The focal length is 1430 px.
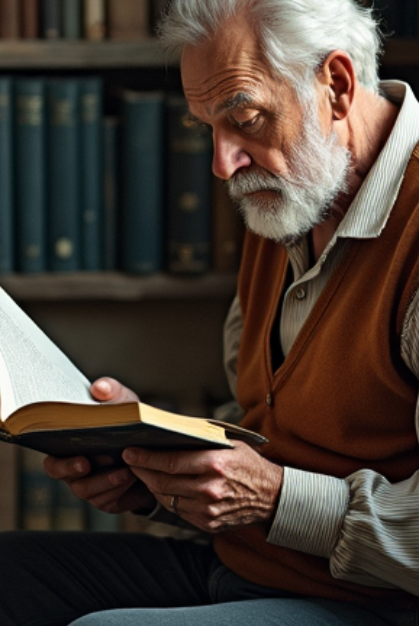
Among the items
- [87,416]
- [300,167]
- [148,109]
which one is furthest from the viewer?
[148,109]

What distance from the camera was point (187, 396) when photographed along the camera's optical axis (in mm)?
3102

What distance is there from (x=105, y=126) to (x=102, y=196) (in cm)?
14

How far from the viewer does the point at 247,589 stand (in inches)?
73.1

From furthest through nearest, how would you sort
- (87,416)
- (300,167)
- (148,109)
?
(148,109)
(300,167)
(87,416)

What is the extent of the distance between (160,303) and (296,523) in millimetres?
1500

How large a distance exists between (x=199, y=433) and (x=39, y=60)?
1.44 metres

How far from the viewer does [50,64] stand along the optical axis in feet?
9.38

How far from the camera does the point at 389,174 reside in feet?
5.87

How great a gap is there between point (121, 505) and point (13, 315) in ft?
0.96

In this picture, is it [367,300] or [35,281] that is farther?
[35,281]

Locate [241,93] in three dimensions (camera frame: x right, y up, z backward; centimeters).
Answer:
(4, 28, -182)

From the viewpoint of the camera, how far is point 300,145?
6.01ft

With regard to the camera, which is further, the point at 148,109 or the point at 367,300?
the point at 148,109

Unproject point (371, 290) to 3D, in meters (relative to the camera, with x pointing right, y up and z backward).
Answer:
(0.20, 0.03, -1.76)

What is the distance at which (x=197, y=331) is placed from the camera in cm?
316

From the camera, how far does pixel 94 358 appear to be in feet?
10.4

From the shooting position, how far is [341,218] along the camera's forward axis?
191 centimetres

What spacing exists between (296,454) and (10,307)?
405mm

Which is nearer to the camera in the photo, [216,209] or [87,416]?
[87,416]

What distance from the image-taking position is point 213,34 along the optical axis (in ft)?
6.02

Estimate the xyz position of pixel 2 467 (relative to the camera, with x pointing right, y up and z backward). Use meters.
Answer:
(-0.43, -0.32, -2.99)

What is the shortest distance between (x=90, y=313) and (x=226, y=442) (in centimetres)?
154
